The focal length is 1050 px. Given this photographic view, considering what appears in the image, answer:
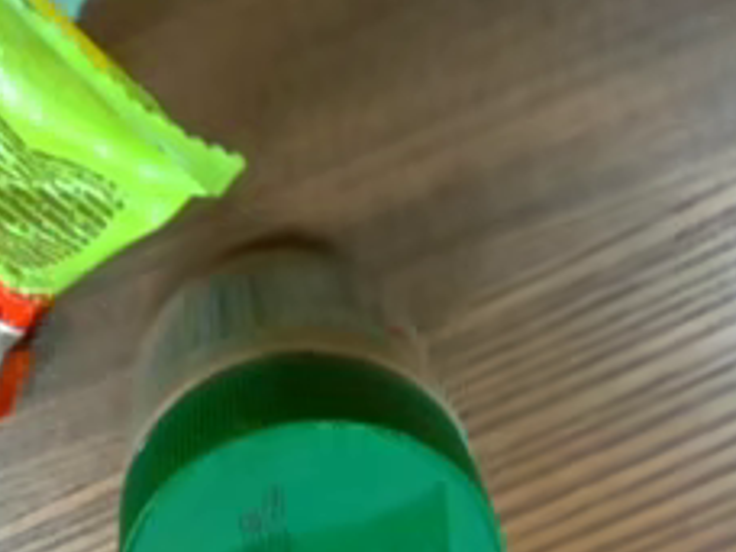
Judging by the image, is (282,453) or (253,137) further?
(253,137)

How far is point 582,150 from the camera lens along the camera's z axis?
0.242m

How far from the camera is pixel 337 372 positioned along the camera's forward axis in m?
0.175

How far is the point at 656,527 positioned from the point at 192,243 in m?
0.145

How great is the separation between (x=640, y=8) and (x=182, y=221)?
0.110 m

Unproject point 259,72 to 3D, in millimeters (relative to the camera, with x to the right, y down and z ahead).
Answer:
(-24, -44, 225)

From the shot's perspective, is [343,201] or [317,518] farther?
[343,201]

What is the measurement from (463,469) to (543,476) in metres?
0.111

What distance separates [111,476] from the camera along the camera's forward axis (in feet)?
0.838

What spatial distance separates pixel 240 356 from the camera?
0.182 meters

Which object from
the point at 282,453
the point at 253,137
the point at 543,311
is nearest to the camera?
the point at 282,453

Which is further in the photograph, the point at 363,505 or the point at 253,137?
the point at 253,137

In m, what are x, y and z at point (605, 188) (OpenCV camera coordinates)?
(0.053, -0.020, 0.247)

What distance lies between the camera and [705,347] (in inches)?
10.47

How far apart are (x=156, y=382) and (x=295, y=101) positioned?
69 mm

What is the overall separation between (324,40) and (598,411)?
116mm

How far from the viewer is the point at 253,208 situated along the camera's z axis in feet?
0.772

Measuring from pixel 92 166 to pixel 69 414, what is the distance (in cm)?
9.9

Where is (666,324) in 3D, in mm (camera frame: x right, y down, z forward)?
(71, 12, 262)

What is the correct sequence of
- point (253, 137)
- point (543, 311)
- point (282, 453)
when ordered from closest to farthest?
1. point (282, 453)
2. point (253, 137)
3. point (543, 311)

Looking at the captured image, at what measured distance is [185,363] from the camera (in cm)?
19.3

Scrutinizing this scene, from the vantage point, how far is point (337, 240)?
241mm

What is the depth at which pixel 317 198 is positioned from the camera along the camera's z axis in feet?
0.778
